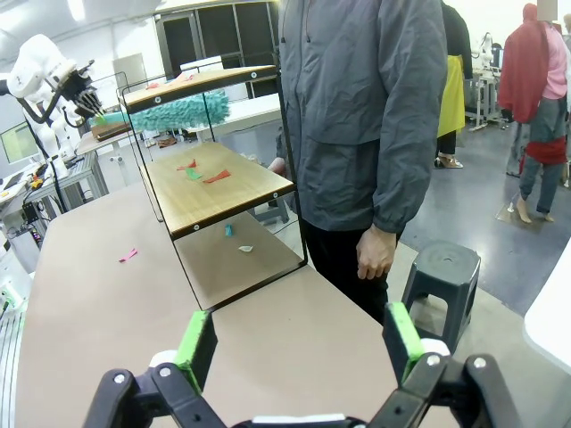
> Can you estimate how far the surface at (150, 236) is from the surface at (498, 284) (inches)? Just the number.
61.5
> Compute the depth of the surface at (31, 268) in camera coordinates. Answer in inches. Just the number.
78.3
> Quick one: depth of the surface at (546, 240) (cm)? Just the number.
152.7
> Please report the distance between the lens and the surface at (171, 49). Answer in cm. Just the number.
551.3
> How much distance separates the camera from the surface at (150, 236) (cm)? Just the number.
74.9
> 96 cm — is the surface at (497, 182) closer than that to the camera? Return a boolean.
False
